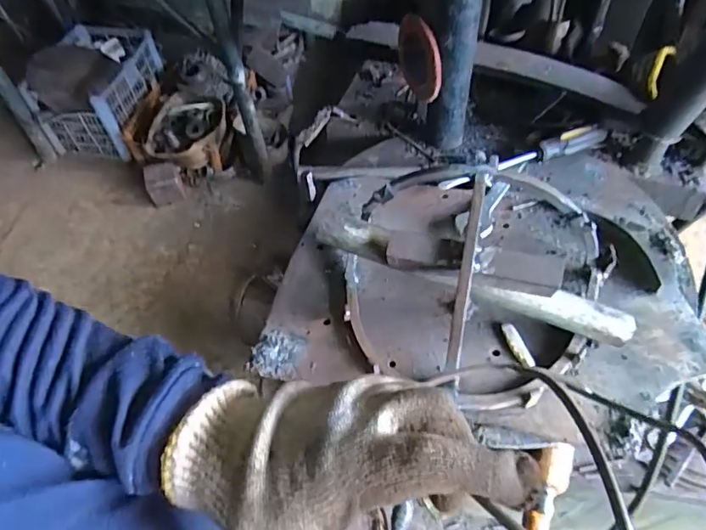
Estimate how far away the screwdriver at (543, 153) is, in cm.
65.2
